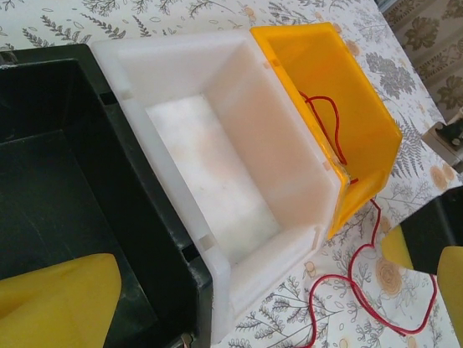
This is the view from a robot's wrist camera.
Does the adjoining yellow bin located at column 310, row 58 have to shift right or left so it's in the horizontal middle of the photo?
[A] right
[B] left
B
Which vertical direction in the frame gets the white bin located at column 252, row 186 over to the adjoining yellow bin located at column 310, row 58?
[A] down
[B] up
B
